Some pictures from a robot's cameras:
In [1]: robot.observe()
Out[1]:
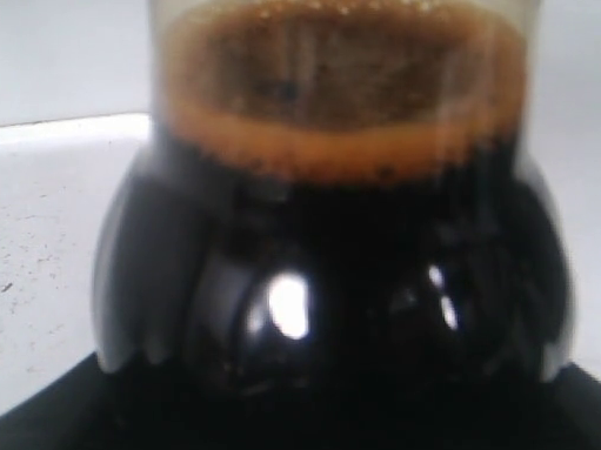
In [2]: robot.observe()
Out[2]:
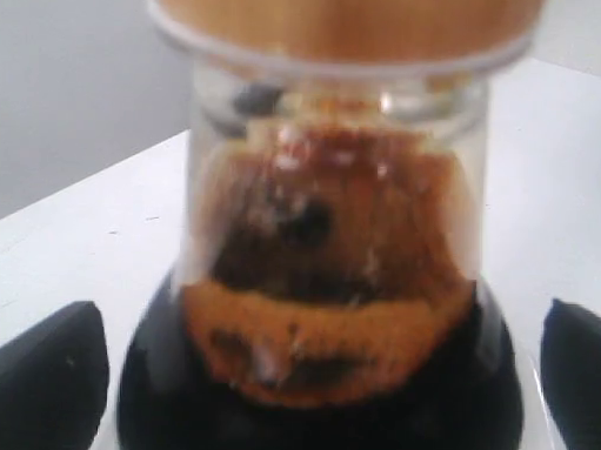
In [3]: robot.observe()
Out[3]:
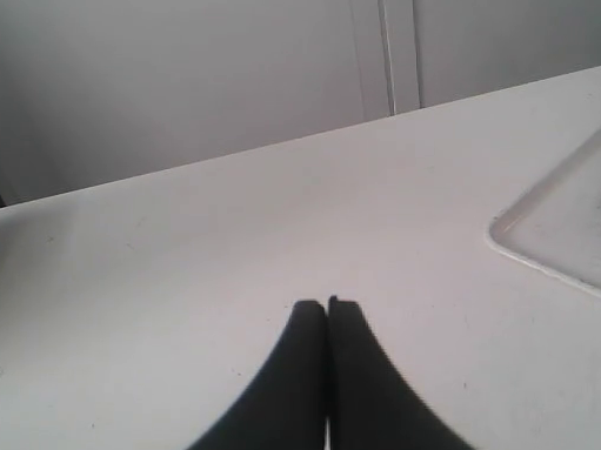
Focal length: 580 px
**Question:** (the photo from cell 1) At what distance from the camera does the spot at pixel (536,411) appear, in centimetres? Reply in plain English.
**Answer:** I'd say 8.6 centimeters.

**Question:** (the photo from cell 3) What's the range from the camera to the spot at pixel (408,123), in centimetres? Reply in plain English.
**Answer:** 70.8 centimeters, roughly.

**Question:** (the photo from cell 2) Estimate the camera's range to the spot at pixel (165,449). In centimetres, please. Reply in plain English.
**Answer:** About 25.0 centimeters from the camera.

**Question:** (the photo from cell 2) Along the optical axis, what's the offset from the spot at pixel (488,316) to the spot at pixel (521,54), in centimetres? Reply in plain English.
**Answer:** My estimate is 26.6 centimeters.

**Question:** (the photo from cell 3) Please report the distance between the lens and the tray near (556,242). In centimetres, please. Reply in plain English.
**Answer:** Roughly 50.0 centimeters from the viewpoint.

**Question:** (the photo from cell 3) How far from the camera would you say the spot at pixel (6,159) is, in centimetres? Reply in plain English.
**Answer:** That's 115.9 centimeters.

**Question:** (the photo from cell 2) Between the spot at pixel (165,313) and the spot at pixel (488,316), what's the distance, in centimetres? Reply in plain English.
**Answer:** About 16.9 centimeters.

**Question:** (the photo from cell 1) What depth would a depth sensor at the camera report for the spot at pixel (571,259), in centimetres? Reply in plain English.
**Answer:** About 28.7 centimeters from the camera.

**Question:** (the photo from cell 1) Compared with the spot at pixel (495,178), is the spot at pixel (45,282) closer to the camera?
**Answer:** Yes.

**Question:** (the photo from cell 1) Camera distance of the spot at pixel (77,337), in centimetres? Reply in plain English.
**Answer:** The camera is 26.0 centimeters from the spot at pixel (77,337).

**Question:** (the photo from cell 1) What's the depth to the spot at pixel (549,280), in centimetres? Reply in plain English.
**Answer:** Roughly 27.8 centimeters.

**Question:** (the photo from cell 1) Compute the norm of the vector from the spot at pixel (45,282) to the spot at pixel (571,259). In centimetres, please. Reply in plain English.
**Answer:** I'd say 25.6 centimeters.

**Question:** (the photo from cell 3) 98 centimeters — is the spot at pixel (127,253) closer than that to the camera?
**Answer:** Yes.

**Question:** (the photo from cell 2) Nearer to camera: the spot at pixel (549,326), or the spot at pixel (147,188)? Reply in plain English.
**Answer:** I'd say the spot at pixel (549,326).

